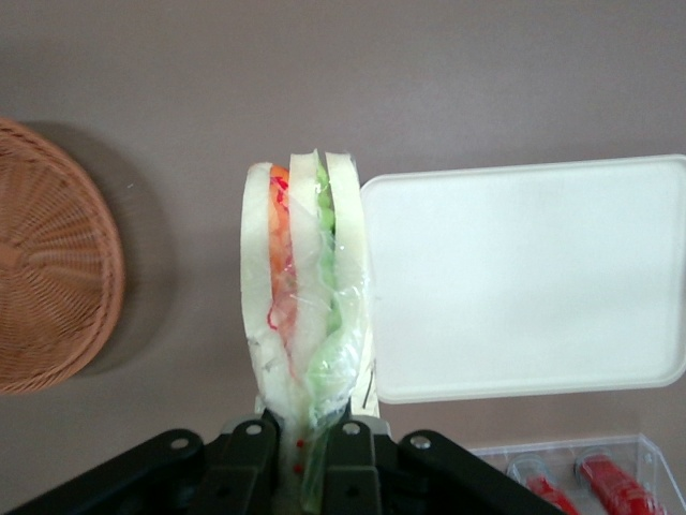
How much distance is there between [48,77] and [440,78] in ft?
1.37

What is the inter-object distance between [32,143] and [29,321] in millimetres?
210

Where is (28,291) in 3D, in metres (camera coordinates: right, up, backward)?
(-0.362, -0.032, -0.470)

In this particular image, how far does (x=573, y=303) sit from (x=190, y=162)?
0.46 meters

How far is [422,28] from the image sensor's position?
1.411 feet

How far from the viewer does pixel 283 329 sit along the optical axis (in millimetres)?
148

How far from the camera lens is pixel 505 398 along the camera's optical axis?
503 millimetres

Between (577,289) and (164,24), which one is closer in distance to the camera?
(164,24)

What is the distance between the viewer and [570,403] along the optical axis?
1.648ft

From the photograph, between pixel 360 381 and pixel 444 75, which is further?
pixel 444 75

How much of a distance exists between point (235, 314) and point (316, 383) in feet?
1.21

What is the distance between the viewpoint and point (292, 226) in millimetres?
161

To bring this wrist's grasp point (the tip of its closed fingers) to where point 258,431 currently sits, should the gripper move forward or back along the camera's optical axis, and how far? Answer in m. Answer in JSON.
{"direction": "back", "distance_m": 0.048}

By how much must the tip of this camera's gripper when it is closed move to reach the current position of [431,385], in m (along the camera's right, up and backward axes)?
(0.114, -0.094, -0.333)

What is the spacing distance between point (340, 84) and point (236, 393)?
37.7 cm

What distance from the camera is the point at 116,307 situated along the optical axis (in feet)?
1.41

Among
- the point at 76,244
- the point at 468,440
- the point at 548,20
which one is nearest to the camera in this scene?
the point at 548,20

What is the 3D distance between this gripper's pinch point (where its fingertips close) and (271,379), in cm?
2.8

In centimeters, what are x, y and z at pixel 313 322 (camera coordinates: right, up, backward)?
(-1.2, -2.1, -14.8)

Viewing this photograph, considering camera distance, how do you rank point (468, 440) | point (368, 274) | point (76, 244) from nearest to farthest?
point (368, 274) → point (76, 244) → point (468, 440)

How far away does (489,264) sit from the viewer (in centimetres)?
47.1

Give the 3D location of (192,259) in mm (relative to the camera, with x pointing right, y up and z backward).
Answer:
(-176, 5, -476)

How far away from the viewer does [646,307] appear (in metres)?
0.48

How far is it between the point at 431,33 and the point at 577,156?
205mm

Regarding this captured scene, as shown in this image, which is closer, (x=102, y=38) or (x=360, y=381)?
(x=360, y=381)

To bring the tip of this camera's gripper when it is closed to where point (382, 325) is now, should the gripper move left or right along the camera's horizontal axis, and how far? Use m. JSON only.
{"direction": "right", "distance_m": 0.054}

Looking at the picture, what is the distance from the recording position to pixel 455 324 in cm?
48.3
